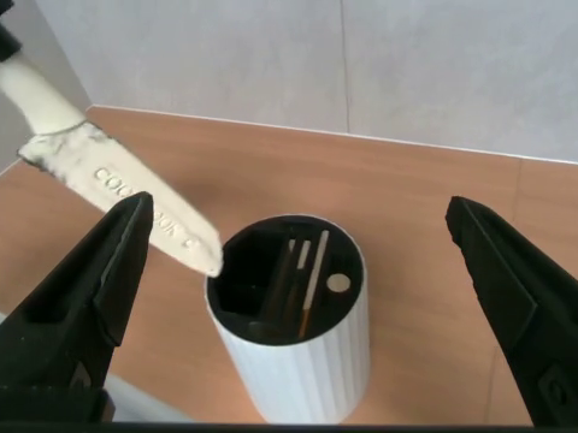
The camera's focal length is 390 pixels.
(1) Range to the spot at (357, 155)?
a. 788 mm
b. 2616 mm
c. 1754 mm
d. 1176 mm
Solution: a. 788 mm
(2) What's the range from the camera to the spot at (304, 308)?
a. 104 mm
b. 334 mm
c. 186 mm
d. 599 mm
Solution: b. 334 mm
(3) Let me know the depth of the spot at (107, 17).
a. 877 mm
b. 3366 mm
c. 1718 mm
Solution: a. 877 mm
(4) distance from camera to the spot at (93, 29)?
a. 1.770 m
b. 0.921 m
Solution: b. 0.921 m
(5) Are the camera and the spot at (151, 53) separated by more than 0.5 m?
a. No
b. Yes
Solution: b. Yes
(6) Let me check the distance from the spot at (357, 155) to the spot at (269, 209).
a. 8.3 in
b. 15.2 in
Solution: a. 8.3 in
